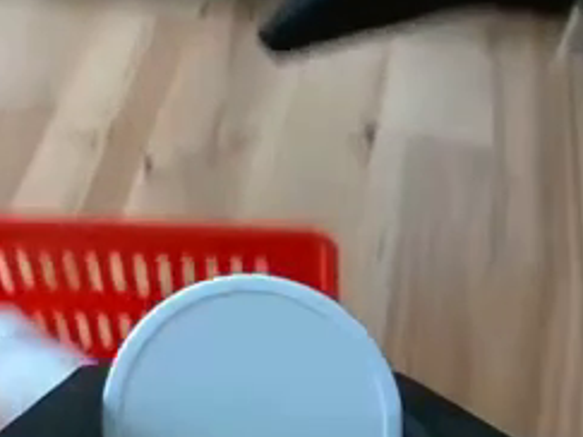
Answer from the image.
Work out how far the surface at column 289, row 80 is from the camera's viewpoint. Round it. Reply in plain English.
In camera coordinates, the surface at column 289, row 80 has a depth of 34 centimeters.
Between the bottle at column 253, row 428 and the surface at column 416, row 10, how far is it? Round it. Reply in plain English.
The estimated distance from the bottle at column 253, row 428 to the surface at column 416, row 10 is 14 centimeters.
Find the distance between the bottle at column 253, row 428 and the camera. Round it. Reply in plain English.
The bottle at column 253, row 428 sits 9 centimeters from the camera.
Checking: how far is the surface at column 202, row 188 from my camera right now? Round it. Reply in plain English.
Seen from the camera, the surface at column 202, row 188 lies at a depth of 30 centimeters.
